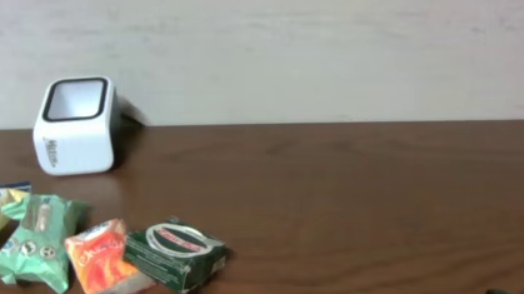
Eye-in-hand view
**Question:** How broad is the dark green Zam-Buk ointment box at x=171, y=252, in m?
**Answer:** 0.072

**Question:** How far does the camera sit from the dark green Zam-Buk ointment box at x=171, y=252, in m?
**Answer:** 0.313

